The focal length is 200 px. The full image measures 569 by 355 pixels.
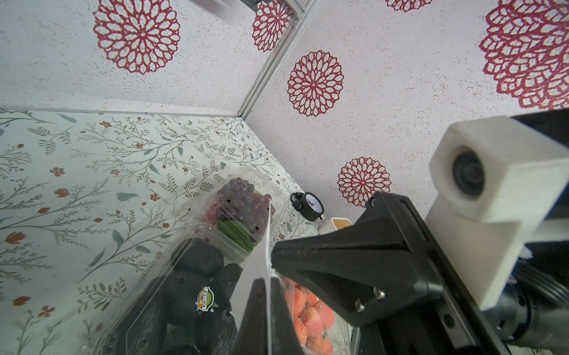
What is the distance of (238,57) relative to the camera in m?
0.65

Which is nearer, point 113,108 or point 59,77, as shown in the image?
point 59,77

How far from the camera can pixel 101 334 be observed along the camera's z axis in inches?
9.12

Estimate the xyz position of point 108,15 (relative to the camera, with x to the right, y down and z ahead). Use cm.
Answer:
(-29.3, -27.4, 35.9)

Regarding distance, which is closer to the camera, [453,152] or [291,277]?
[453,152]

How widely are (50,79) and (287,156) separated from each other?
675mm

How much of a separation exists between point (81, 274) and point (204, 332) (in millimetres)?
177

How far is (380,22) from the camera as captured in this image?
0.59 metres

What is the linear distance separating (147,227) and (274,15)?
2.208 ft

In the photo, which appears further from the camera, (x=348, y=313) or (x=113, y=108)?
(x=113, y=108)

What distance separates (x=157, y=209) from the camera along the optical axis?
36.7cm

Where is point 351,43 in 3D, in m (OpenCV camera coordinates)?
(0.260, -0.398, 0.635)

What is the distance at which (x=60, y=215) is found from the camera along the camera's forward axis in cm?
27.8

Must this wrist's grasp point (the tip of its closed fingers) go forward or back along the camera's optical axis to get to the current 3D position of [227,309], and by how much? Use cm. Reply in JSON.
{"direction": "forward", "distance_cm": 15.8}

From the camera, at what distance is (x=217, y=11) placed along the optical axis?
49.8 cm

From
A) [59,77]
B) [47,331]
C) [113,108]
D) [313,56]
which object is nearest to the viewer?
[47,331]

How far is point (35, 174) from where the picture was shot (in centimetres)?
29.0

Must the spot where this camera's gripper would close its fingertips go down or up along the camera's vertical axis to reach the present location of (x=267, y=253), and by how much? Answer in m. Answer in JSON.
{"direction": "up", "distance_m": 0.018}

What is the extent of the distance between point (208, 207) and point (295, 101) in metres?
0.55

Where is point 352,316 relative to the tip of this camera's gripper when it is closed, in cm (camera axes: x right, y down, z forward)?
(4.3, 2.0, 1.0)

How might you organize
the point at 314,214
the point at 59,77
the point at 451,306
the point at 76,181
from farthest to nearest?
the point at 314,214 → the point at 59,77 → the point at 76,181 → the point at 451,306

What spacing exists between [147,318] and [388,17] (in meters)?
0.83

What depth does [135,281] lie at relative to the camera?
28.3cm

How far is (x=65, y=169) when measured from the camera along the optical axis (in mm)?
318

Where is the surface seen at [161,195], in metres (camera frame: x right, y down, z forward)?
(-0.212, 0.037, 0.389)

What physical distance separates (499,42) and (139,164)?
0.87 meters

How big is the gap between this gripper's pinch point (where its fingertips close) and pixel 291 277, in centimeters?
2.9
